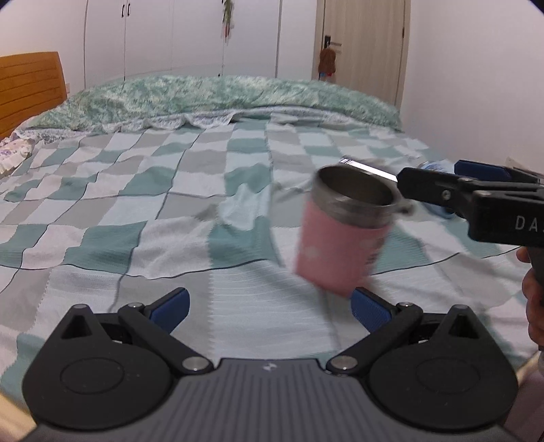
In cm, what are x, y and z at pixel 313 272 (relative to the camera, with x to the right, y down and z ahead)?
(3.8, 4.1, 23.1)

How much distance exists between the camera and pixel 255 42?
1.65 metres

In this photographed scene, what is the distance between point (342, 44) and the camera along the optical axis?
1.71 m

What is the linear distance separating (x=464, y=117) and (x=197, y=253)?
2055mm

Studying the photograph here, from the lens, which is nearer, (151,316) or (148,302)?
(151,316)

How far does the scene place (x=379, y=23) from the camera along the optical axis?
1.59m

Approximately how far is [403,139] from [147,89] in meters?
1.09

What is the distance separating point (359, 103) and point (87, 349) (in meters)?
1.15

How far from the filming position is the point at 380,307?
4.26 inches

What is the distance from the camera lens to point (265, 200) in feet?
1.21

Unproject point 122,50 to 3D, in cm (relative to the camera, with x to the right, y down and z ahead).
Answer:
(-126.4, -149.6, 148.0)

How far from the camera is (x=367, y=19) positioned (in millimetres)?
1572

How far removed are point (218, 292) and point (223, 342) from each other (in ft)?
0.17

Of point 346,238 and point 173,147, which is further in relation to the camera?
point 173,147

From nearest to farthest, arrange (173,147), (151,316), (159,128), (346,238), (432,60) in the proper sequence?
(151,316) < (346,238) < (173,147) < (159,128) < (432,60)

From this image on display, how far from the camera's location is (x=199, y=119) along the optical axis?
81.8cm

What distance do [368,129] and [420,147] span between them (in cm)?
22.8

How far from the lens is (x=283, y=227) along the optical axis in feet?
1.13

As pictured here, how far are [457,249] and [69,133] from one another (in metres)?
1.24

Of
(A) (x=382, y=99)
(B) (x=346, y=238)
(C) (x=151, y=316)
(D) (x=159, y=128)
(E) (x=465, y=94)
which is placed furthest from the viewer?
(A) (x=382, y=99)

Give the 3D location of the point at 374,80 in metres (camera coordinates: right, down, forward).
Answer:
(0.949, -1.355, 1.916)

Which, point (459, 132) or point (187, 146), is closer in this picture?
point (187, 146)

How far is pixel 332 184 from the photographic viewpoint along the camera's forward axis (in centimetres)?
22.9
